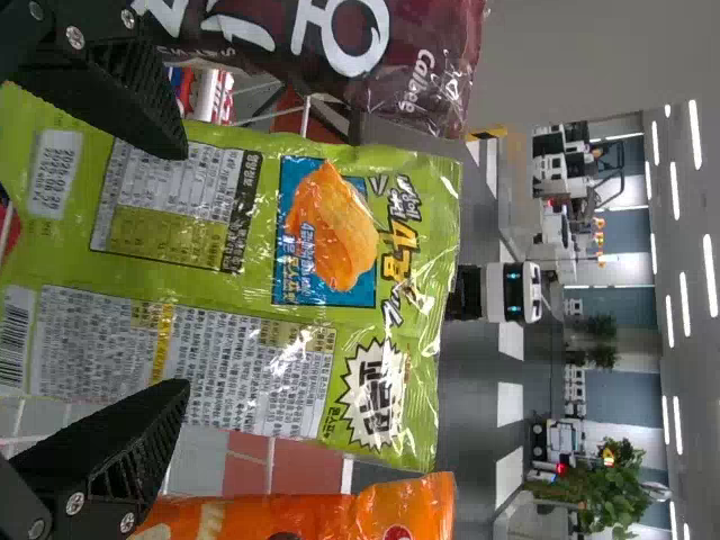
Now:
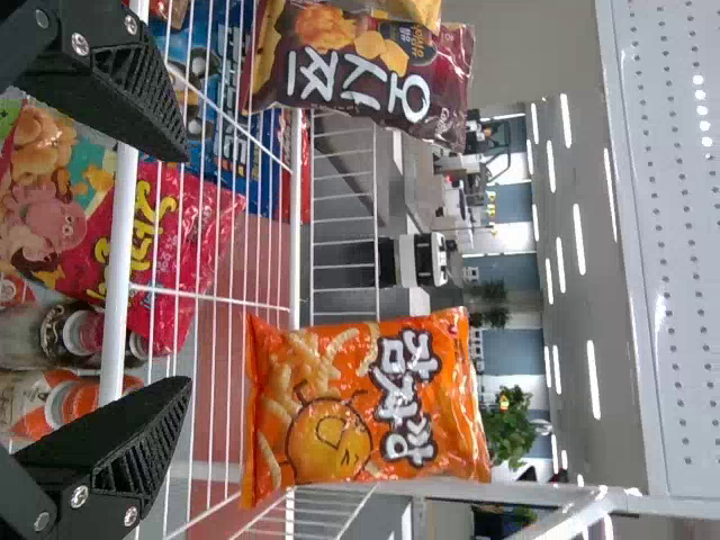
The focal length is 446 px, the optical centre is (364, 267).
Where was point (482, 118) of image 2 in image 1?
[591, 139]
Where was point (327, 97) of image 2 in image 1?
[173, 28]
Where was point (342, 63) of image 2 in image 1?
out of view
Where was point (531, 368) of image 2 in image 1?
[645, 418]
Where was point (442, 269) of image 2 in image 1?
[535, 304]
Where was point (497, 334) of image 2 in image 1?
[603, 376]
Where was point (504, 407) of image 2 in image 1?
[608, 463]
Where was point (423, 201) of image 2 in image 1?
[519, 227]
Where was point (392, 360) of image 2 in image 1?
out of view
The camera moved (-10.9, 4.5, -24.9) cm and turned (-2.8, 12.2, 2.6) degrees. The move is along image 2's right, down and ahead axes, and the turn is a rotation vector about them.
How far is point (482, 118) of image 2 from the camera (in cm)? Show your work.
In image 1: (591, 139)
Lens distortion: small
With the camera's turn undone = (591, 139) rotated by (2.8, -12.2, -2.6) degrees = (478, 118)
Shift in x = 478 - 482 = -4 px, too small to triangulate
Estimated depth ≈ 726.3 cm
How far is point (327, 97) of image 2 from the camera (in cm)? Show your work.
In image 1: (173, 28)
Lens distortion: small
With the camera's turn undone = (173, 28) rotated by (2.8, -12.2, -2.6) degrees = (25, -23)
Shift in x = 25 - 327 = -302 px
Pixels from centre = 25 - 364 = -339 px
Depth = (focal length * move right - pixels from centre * move ahead) / shift = (446 * (-10.9) - (-339) * (-24.9)) / (-302) = (-4861.4 - 8441.1) / (-302) = -13302.5 / (-302) = 44.0 cm
